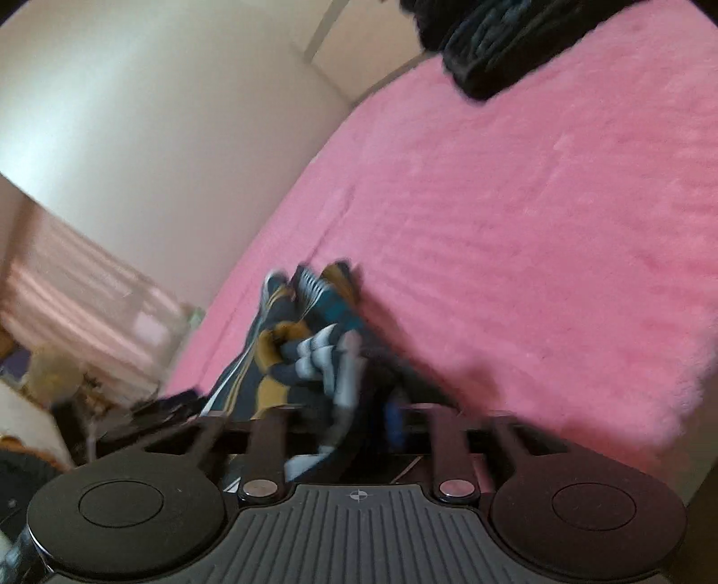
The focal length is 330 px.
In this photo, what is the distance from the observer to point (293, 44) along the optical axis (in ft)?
3.488

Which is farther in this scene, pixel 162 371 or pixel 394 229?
pixel 162 371

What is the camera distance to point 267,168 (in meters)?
1.277

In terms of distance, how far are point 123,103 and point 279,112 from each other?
718 millimetres

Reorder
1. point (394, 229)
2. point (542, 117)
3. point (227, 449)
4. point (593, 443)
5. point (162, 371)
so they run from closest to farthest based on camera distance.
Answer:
point (227, 449), point (593, 443), point (542, 117), point (394, 229), point (162, 371)

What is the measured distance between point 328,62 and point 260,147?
0.459 m

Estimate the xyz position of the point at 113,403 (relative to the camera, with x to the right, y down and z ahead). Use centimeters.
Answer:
(-178.2, 66.1, 193.7)

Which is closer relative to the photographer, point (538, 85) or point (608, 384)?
point (608, 384)

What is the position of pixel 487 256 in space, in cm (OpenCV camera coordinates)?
(9.3, -4.0, 21.8)

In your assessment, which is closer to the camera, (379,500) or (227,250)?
(379,500)

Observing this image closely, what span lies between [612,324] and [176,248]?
147.9 centimetres

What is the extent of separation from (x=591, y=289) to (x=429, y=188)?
0.226m

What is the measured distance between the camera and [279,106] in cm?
119.6

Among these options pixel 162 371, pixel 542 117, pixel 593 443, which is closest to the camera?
pixel 593 443

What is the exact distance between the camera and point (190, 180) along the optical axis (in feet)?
3.910

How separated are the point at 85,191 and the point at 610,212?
1.670 metres

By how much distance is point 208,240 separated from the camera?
1305mm

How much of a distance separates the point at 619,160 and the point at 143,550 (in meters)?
0.283

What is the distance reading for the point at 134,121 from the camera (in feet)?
3.301

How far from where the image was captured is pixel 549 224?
7.37 inches

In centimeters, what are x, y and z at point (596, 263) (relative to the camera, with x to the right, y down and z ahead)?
(13.4, -2.8, 14.8)

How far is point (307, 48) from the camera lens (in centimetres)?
103.3

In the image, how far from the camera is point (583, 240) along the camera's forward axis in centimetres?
16.1
